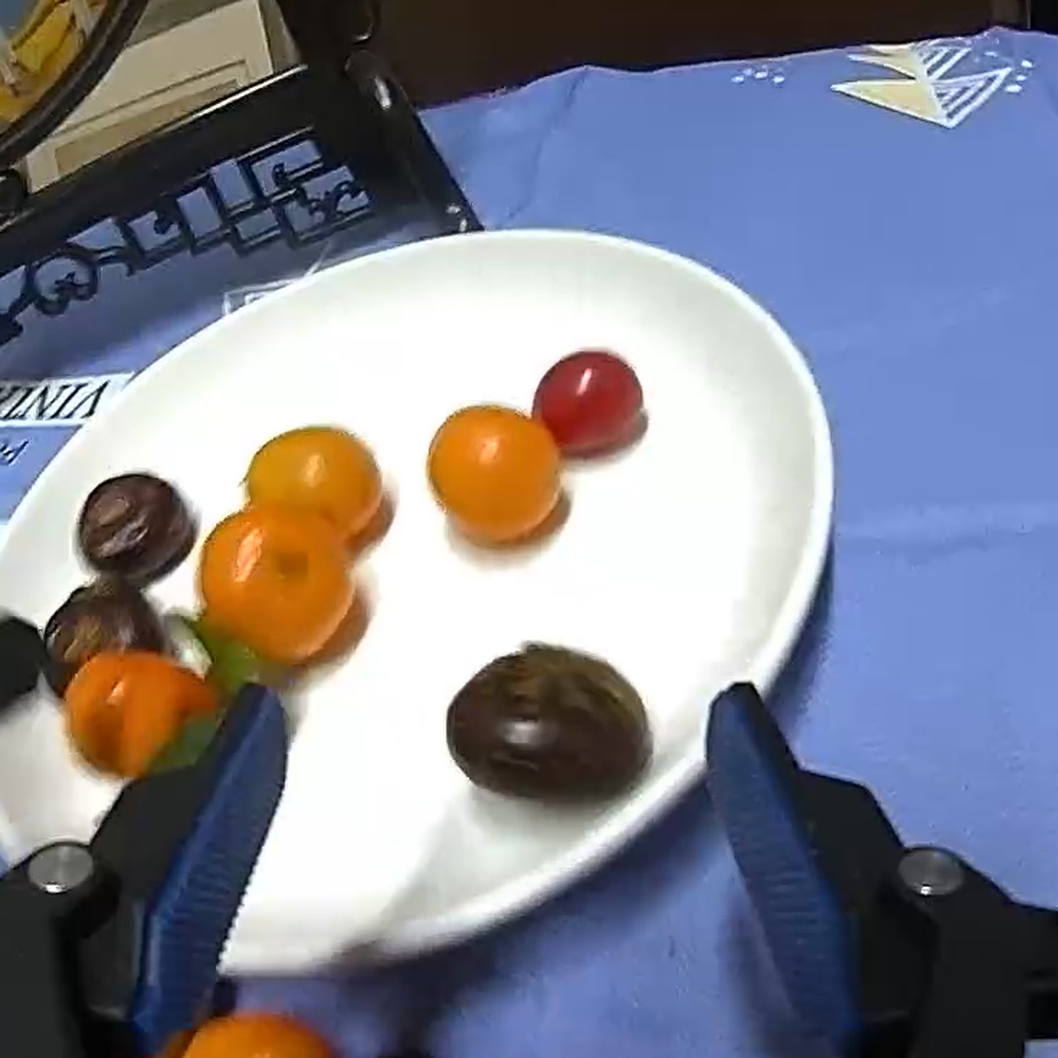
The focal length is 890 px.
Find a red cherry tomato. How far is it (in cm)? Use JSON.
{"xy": [592, 398], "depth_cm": 24.1}
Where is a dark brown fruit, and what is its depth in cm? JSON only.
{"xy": [136, 527], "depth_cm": 26.3}
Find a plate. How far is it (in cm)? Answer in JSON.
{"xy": [680, 566], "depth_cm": 21.7}
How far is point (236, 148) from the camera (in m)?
0.371
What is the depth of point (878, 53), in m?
0.407
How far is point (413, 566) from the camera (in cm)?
24.7
